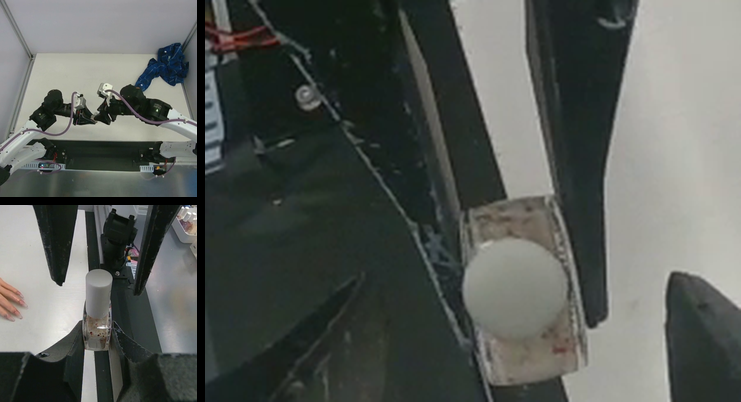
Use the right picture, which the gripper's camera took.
Prompt: I'm curious how wide the cap @ 515,287 is. In cm, please. No need to be exact. Digits only.
Response: 2

